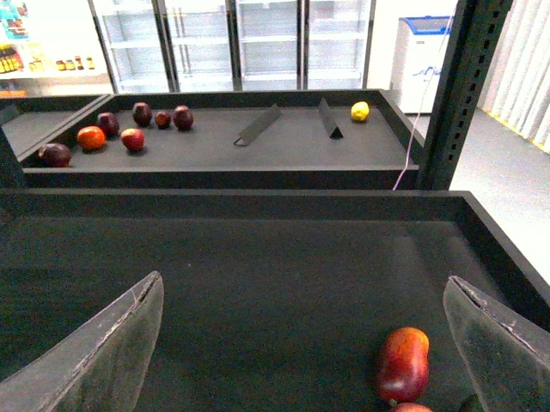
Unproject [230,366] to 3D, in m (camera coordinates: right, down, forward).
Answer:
(-0.067, 0.236, 0.515)

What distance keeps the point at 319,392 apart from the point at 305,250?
30.9 cm

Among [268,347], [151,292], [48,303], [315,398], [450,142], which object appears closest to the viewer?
[151,292]

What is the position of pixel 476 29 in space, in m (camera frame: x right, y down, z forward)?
(0.365, -0.328, 0.614)

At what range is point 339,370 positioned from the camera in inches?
19.82

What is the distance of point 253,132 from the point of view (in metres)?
1.231

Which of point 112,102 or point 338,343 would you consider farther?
point 112,102

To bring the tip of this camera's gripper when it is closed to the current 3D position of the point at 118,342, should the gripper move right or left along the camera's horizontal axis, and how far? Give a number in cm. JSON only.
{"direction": "left", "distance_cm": 4.2}

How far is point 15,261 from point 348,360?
0.698m

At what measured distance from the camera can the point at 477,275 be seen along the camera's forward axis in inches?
26.06

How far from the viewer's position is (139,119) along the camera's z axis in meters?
1.345

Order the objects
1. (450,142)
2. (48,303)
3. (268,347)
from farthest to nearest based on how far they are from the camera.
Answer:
(450,142)
(48,303)
(268,347)

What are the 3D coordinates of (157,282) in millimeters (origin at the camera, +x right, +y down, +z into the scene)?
(-35, 21, 101)

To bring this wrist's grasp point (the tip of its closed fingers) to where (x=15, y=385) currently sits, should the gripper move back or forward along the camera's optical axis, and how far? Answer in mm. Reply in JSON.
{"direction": "back", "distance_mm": 39}

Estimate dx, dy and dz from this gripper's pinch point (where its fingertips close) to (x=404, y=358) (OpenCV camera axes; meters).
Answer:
(0.167, 0.178, 0.358)

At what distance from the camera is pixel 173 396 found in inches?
18.78

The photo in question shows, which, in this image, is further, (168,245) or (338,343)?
(168,245)

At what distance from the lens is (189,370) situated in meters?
0.510

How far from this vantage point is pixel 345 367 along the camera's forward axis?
0.506 metres

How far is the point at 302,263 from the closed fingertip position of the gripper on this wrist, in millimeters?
607

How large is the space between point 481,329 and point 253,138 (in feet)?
3.838

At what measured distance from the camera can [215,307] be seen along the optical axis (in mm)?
609

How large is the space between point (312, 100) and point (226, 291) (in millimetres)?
1092

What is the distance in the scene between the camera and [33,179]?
3.055 feet

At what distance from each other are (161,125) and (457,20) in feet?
3.386

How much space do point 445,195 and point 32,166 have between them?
3.724ft

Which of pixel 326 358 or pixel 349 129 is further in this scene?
pixel 349 129
